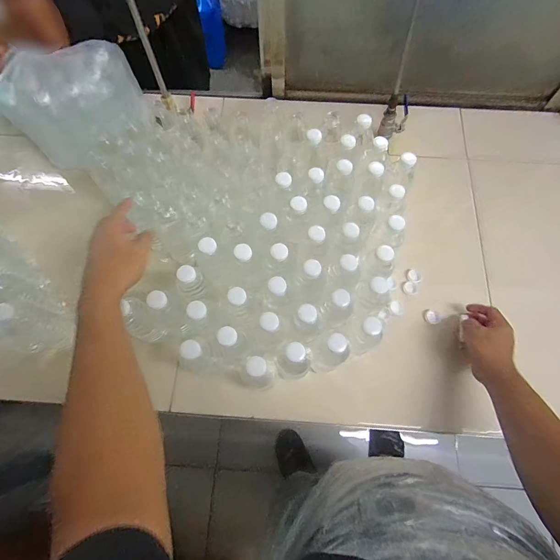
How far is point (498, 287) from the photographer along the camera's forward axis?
1.050 meters

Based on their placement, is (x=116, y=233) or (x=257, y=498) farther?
(x=257, y=498)

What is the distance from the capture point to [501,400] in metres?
0.500

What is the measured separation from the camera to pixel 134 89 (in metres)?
0.794

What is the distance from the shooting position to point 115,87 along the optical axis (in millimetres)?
725

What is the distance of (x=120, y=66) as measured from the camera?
73.8 centimetres

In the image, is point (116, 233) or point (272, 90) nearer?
point (116, 233)

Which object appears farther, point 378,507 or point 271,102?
point 271,102

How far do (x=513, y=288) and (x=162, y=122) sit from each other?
1054 mm

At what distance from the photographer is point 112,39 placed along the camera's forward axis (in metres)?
0.700

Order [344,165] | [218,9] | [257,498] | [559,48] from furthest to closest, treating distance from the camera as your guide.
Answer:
1. [218,9]
2. [257,498]
3. [559,48]
4. [344,165]

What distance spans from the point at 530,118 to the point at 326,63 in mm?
569

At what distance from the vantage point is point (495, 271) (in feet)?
3.377

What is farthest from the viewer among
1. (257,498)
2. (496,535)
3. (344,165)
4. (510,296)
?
(257,498)

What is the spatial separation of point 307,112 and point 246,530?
4.723 feet

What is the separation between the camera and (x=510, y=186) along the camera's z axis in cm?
87.5

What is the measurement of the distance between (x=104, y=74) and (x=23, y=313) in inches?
19.91

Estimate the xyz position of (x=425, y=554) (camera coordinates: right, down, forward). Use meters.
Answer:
(0.117, 0.219, 0.268)

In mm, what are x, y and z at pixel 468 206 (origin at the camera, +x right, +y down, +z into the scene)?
(441, -171, 782)

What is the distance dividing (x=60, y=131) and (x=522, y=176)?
1.082 metres

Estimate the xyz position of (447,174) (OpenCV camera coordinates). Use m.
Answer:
(0.394, -0.249, 0.790)

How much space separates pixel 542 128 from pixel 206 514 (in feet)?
5.526

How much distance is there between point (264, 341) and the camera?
1.814ft
